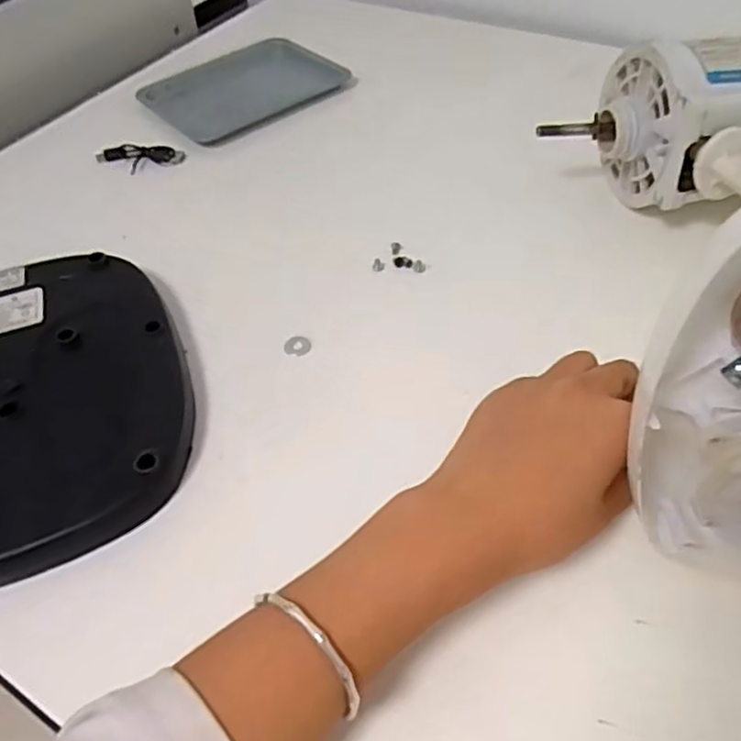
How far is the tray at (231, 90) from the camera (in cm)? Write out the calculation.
Opposite edges: (136, 96), (351, 74)
True size: about 20.1 cm
Size in the image = sqrt((351 - 136)^2 + (96 - 74)^2) = 216 px
Focal length: about 670 px
Distance = focal length * true size / size in the image = 670 * 20.1 / 216 = 62.3 cm
